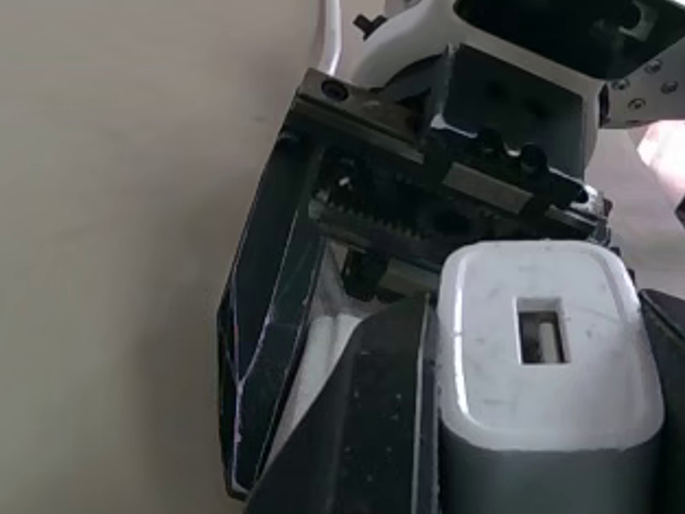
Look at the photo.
**Question:** How much distance lies between the small white cube-like plastic charger at (546, 497) and the spot at pixel (156, 300), point to point? Use cm. Roughly is fine.
**Answer:** 14 centimeters.

**Question:** How far off is the spot at pixel (381, 184) from whoever took this picture? Use cm. Roughly is fine.
**Answer:** 19 centimeters.

**Question:** Which one's nearer, the spot at pixel (156, 300) or the small white cube-like plastic charger at (546, 497)?
**Answer:** The small white cube-like plastic charger at (546, 497).

**Question:** Tell me the distance between the camera and the spot at pixel (84, 392). Use cm. Roughly is fine.
**Answer:** 18 centimeters.

**Question:** How far is the spot at pixel (84, 392) away from the spot at pixel (484, 117)? Use cm. Roughly is fine.
**Answer:** 10 centimeters.

